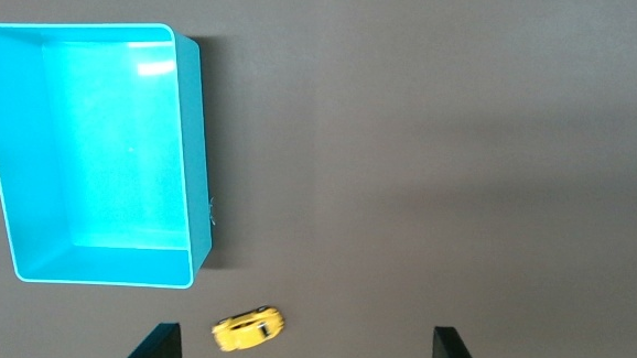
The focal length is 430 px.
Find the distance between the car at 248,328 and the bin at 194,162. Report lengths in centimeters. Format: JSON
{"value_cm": 27.2}

